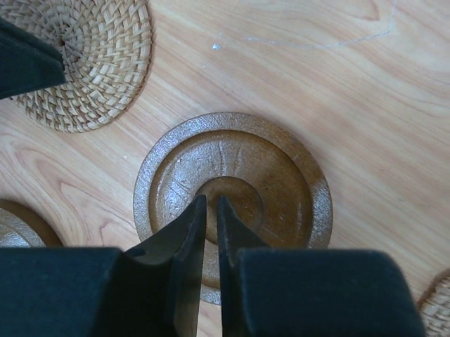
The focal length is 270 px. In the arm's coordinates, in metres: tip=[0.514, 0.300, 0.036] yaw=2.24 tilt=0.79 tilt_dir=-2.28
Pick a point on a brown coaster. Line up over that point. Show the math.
Brown coaster: pixel (281, 175)
Going straight down, the gripper lands at: (215, 198)
Offset right in the picture ≈ 0.037 m
Offset up in the picture ≈ 0.015 m
Picture right, in the arm's axes = (cos(yaw), sin(yaw)) = (cos(2.24), sin(2.24)) = (-0.620, 0.784)
Picture up, in the arm's axes = (-sin(yaw), cos(yaw)) = (-0.784, -0.620)
Move = offset right * picture right + offset up * picture up = 0.037 * (-0.620, 0.784) + 0.015 * (-0.784, -0.620) = (-0.035, 0.020) m
New position = tip + move = (0.514, 0.300) + (-0.035, 0.020) = (0.479, 0.320) m
Distance to move = sqrt((-0.035)^2 + 0.020^2) = 0.040 m
Lined up to begin with (within 0.02 m)? 0.040 >= 0.02, so no
